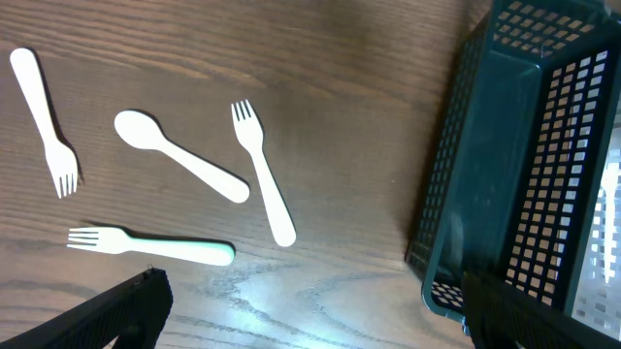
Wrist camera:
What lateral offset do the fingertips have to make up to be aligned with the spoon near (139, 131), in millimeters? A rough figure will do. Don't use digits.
Left one hundred eighty millimetres
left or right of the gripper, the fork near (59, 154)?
Left
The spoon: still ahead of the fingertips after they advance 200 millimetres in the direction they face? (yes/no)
Yes
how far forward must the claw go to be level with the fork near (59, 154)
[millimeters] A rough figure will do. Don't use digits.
Two hundred twenty-four millimetres
